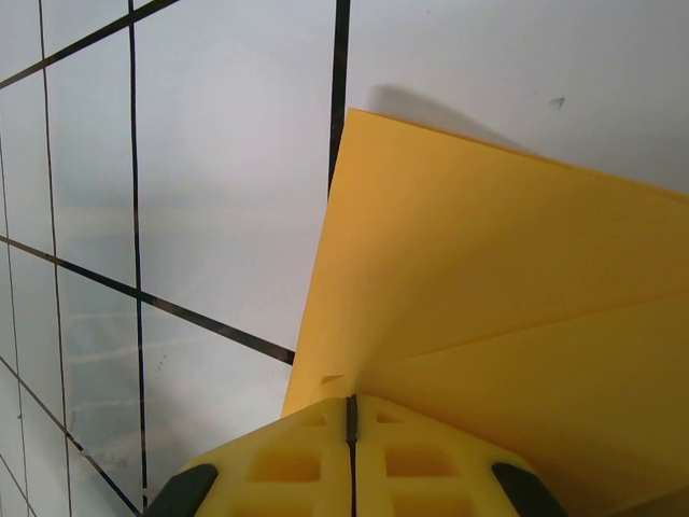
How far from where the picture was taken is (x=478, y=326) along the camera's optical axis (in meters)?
0.07

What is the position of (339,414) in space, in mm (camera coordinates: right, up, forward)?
(-1, -28, 80)

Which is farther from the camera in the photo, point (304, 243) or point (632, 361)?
point (304, 243)

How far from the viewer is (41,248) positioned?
0.801ft

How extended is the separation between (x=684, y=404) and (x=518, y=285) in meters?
0.03

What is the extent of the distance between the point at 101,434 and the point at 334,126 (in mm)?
198

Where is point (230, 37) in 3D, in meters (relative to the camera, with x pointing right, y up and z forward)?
(-0.030, 0.061, 0.113)

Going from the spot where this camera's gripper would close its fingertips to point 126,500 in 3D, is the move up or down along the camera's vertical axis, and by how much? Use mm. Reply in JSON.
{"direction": "down", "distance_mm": 74}

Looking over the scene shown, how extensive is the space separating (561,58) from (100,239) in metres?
0.19

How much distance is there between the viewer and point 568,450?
0.07 metres

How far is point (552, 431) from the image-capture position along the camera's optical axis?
67 millimetres

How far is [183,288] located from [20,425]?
0.28m

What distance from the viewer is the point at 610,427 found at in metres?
0.06

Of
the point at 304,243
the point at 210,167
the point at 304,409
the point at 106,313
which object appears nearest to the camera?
the point at 304,409

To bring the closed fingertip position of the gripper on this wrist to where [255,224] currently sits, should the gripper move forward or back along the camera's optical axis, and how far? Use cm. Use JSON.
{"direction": "forward", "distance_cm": 2.1}

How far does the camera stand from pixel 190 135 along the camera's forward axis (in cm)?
13.1

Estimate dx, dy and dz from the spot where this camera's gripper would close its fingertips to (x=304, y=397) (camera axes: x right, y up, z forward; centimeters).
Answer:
(-1.2, 0.2, 0.8)

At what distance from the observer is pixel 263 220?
112mm

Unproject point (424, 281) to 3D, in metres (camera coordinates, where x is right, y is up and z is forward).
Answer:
(0.015, -0.003, 0.078)

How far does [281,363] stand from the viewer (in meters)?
0.11

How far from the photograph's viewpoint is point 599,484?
0.210 ft

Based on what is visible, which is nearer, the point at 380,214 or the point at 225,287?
the point at 380,214

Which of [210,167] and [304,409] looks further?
[210,167]

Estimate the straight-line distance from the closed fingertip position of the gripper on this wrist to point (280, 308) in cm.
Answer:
3.4

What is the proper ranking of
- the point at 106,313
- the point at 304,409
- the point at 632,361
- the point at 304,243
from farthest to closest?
the point at 106,313, the point at 304,243, the point at 304,409, the point at 632,361

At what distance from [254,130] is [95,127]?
109mm

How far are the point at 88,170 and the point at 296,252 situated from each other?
0.14m
